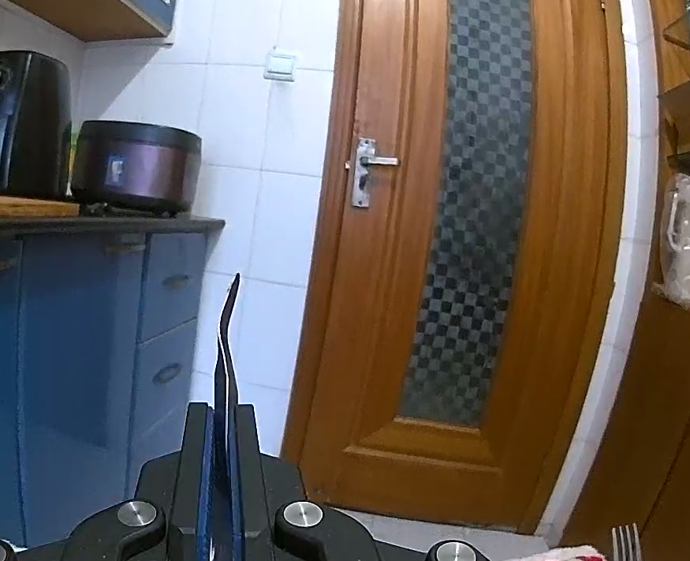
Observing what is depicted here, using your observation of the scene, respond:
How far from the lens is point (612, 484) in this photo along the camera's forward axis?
105.1 centimetres

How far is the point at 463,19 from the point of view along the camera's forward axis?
1.194 m

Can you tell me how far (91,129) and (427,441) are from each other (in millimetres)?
1189

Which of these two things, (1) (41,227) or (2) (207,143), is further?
(2) (207,143)

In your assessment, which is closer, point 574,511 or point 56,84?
point 56,84

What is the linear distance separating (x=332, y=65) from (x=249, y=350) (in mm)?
823

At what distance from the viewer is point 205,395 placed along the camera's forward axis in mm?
1344

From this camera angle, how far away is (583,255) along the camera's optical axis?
1.253m

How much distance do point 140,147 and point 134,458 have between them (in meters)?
0.710

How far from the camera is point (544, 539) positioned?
131.8 cm

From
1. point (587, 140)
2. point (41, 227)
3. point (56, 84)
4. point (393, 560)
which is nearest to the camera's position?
point (393, 560)

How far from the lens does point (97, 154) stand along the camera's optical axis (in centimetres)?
96.4

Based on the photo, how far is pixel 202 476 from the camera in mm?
88

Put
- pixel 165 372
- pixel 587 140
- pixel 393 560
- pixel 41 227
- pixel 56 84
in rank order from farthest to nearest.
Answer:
pixel 587 140 → pixel 165 372 → pixel 56 84 → pixel 41 227 → pixel 393 560

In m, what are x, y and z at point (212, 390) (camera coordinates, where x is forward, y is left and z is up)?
(1.344, 0.375, -0.318)

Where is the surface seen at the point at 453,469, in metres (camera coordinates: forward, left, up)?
(1.323, -0.338, -0.536)

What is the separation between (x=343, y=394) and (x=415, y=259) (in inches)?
15.92

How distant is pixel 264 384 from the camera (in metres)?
1.344

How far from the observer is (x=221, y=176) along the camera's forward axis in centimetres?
128.2

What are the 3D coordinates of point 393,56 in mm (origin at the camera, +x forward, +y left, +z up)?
(1207, -154, 590)

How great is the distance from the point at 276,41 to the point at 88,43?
60.0 centimetres

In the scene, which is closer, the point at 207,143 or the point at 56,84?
the point at 56,84

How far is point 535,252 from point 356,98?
0.624m
